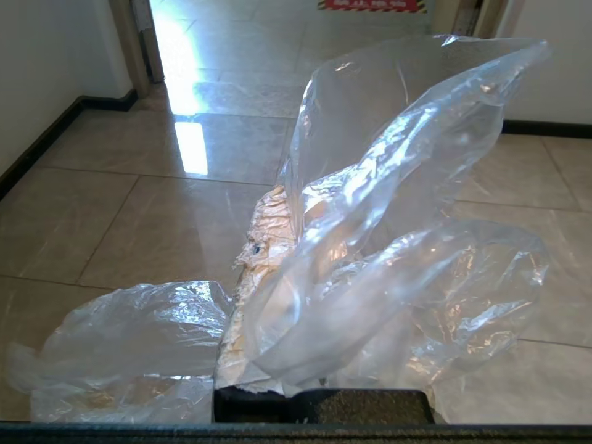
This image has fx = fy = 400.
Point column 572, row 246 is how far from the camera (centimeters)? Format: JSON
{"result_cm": 102}
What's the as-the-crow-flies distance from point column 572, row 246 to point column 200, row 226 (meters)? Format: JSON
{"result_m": 0.92}
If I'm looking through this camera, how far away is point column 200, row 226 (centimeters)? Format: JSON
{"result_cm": 102}
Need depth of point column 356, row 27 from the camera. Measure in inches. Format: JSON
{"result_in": 82}
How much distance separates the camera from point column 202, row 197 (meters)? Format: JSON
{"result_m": 1.10}
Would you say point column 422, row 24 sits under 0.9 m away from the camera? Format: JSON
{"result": false}
